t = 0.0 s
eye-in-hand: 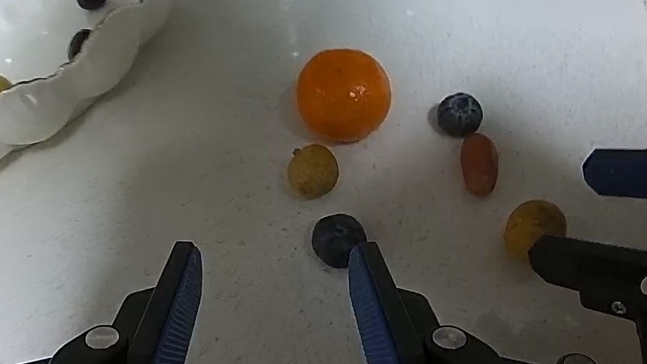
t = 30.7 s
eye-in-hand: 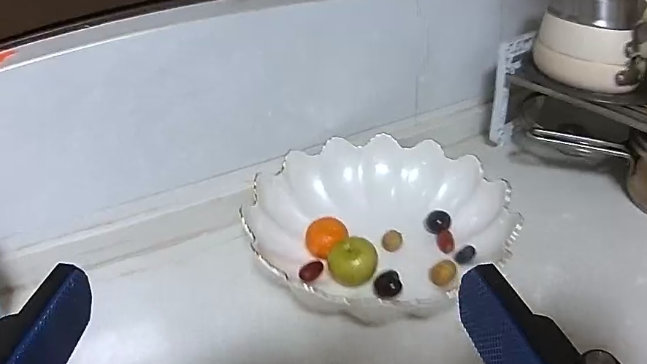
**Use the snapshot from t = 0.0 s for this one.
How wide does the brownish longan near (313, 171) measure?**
about 0.023 metres

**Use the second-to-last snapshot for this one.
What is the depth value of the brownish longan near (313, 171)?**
about 0.190 metres

